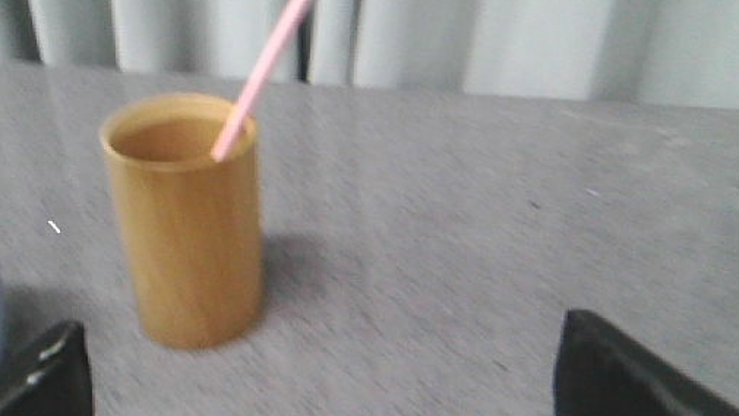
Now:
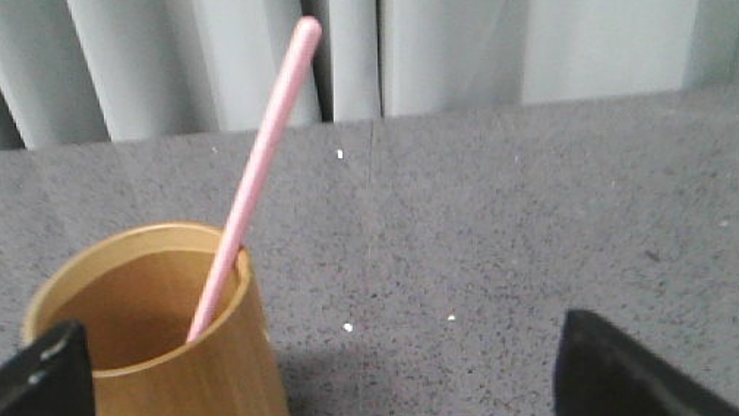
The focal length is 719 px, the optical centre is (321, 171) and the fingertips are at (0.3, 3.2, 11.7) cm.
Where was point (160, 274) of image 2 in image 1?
[184, 133]
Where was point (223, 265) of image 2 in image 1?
[238, 124]
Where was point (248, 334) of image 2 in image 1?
[249, 175]
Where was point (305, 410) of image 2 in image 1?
[266, 266]
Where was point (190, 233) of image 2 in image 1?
[211, 104]
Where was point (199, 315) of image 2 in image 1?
[219, 146]
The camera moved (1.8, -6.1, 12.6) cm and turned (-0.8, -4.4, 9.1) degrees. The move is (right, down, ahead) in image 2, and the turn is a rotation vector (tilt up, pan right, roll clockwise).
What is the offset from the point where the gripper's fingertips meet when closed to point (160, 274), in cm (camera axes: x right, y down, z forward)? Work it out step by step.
Same point in image 1: (184, 133)
Lens distortion: small
With the camera's turn undone = (184, 133) rotated by (0.8, 4.4, -9.1) degrees = (235, 141)
Shift in y = 141 − 274 = -133 px
Pixels from centre = 141 − 171 = -30 px
Depth = (focal length × move down − pixels from centre × move ahead) / shift = (719 × (-6.1) − (-30) × 12.6) / (-133) = (-4385.9 − (-378)) / (-133) = -4007.9 / (-133) = 30.1 cm
Right of the camera = (x − centre x) × depth / focal length = (160 − 321) × 30.1 / 719 = -6.7 cm
Down from the camera = (y − centre y) × depth / focal length = (274 − 171) × 30.1 / 719 = 4.3 cm
Offset = (right, down, depth) − fingertips = (-6.7, 4.3, 30.1) − (0.3, 3.2, 11.7) = (-7.0, 1.1, 18.4) cm
Between the fingers? no
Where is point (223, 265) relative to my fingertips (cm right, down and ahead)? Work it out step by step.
Same point in image 1: (238, 124)
Lens distortion: small
With the camera's turn undone = (238, 124) rotated by (0.8, 4.4, -9.1) degrees = (286, 124)
Shift in y = 124 − 265 = -141 px
Pixels from centre = 124 − 171 = -47 px
Depth = (focal length × move down − pixels from centre × move ahead) / shift = (719 × (-6.1) − (-47) × 12.6) / (-141) = (-4385.9 − (-592.2)) / (-141) = -3793.7 / (-141) = 26.9 cm
Right of the camera = (x − centre x) × depth / focal length = (223 − 321) × 26.9 / 719 = -3.7 cm
Down from the camera = (y − centre y) × depth / focal length = (265 − 171) × 26.9 / 719 = 3.5 cm
Offset = (right, down, depth) − fingertips = (-3.7, 3.5, 26.9) − (0.3, 3.2, 11.7) = (-4.0, 0.3, 15.2) cm
Between the fingers? no
